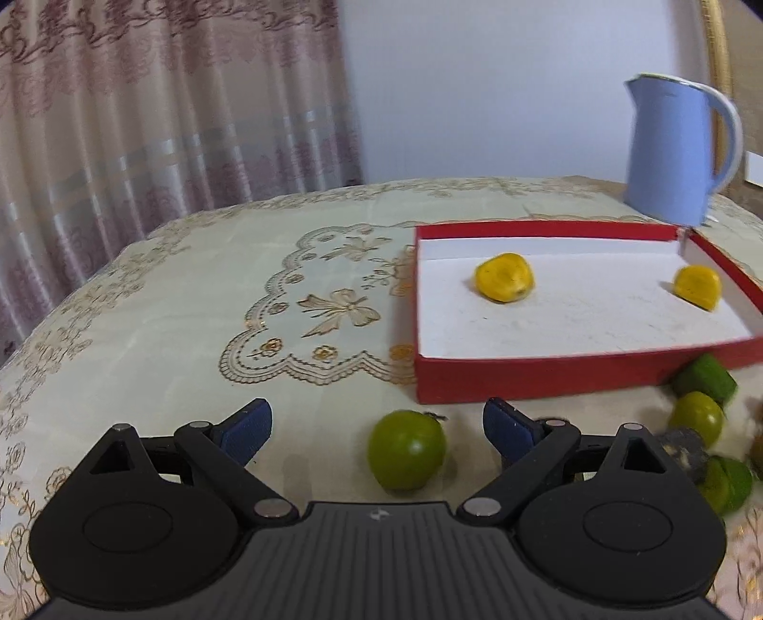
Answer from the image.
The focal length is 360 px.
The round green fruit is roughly 3.5 centimeters across.
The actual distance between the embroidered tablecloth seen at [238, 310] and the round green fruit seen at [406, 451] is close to 22.3 centimeters.
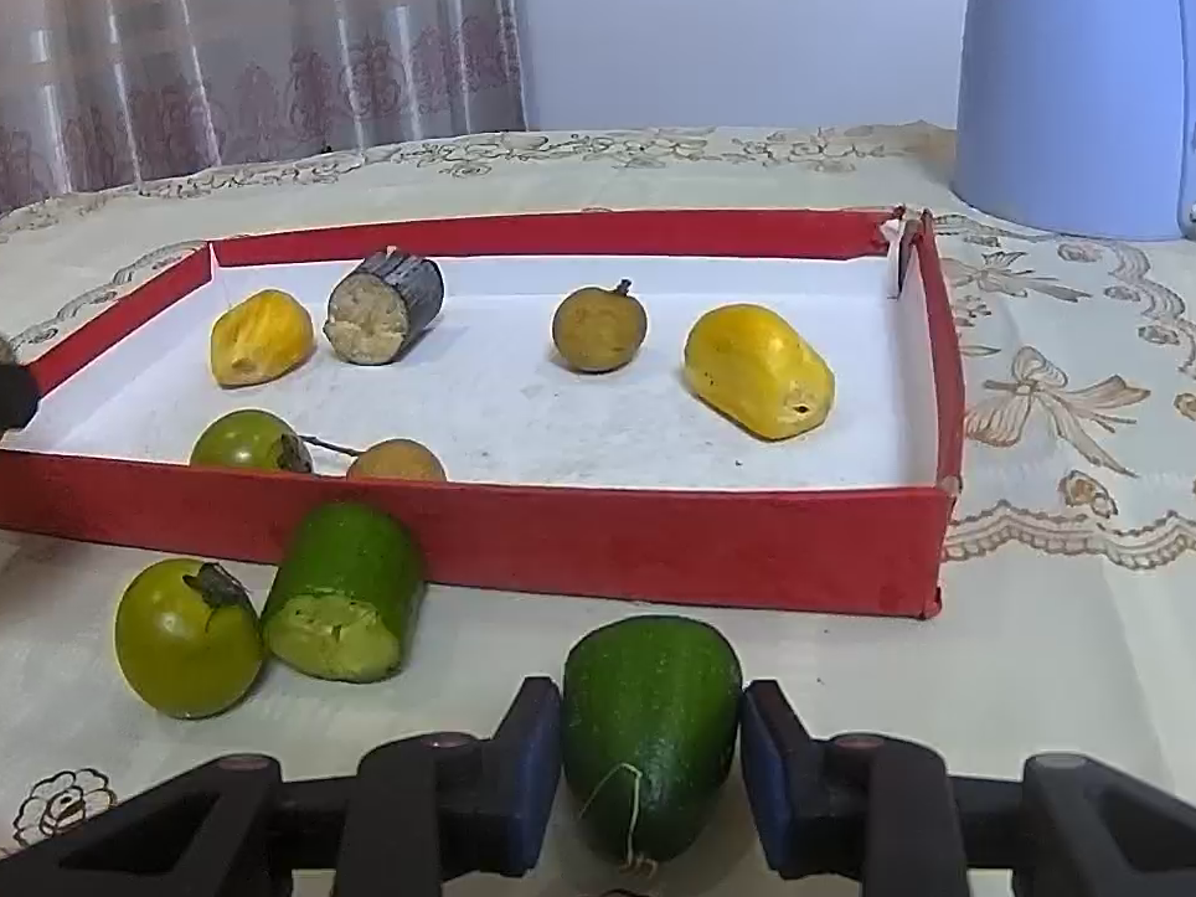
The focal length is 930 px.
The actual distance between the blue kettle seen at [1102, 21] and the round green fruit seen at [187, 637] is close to 46.3 centimeters.
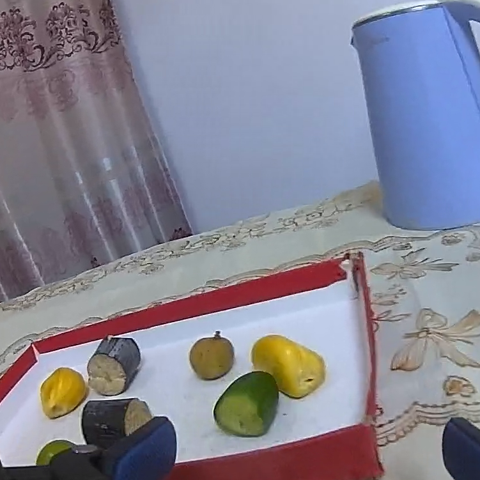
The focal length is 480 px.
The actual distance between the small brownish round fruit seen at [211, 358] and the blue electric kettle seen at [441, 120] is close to 31.0 centimeters.
